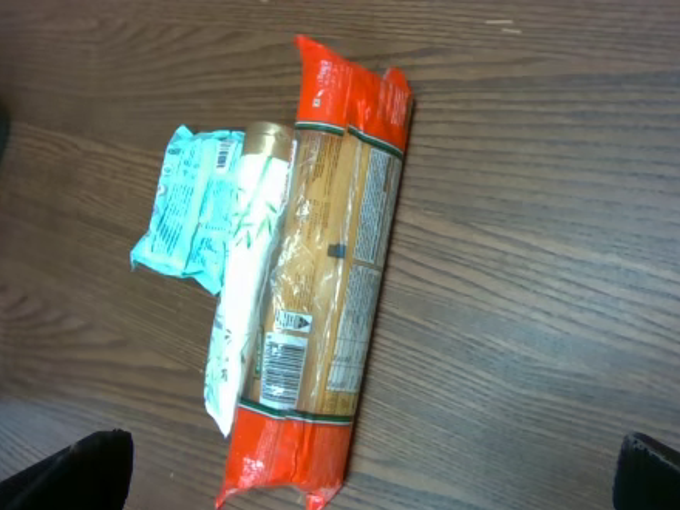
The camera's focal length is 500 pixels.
Where does the teal packet sit, left or right, with respect to the gripper?
Answer:
left
Does the barcode at (283, 363) lie on the left-hand or right-hand side of the gripper?
Answer:
left
Estimate how much forward motion is left before the fingertips draw even with the teal packet. [centimeters] Number only.
Answer:
28.2
Distance the end effector must still advance to draw even with the barcode at (283, 363)? [centimeters] Number only.
Answer:
18.4
